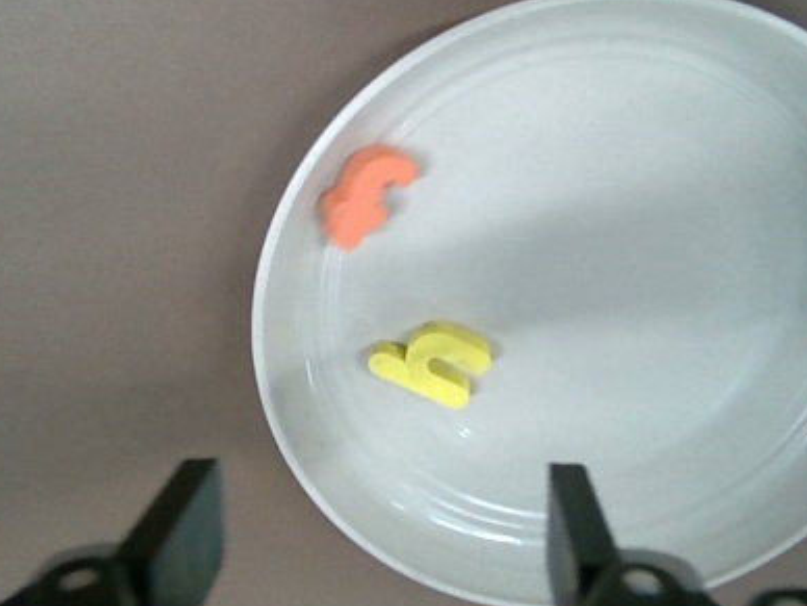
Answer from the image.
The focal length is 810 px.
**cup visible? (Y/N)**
N

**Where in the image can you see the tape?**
not in the image

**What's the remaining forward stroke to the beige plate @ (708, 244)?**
about 8.2 centimeters

